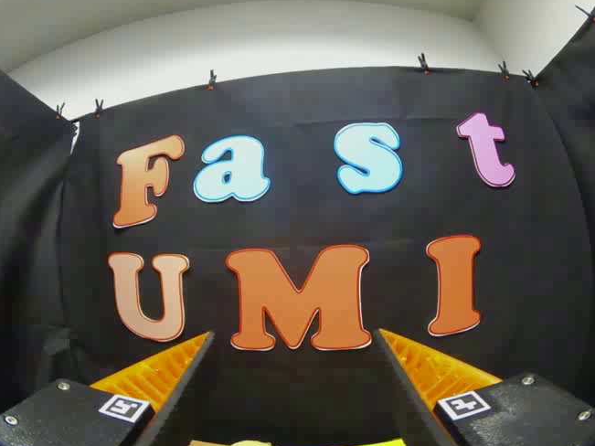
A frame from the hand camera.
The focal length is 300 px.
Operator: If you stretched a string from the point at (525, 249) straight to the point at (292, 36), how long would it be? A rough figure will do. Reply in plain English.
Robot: The point at (525, 249) and the point at (292, 36) sit about 65in from each other.
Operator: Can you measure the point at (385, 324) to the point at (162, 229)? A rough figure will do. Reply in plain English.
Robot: The distance of the point at (385, 324) from the point at (162, 229) is about 27in.
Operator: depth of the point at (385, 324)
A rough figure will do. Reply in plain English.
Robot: The point at (385, 324) appears at a camera distance of 27in.
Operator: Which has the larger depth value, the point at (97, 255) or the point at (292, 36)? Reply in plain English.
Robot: Of the point at (97, 255) and the point at (292, 36), the more distant from the viewpoint is the point at (292, 36).
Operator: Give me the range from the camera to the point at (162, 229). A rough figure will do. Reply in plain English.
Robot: Relative to the camera, the point at (162, 229) sits at a depth of 33in.
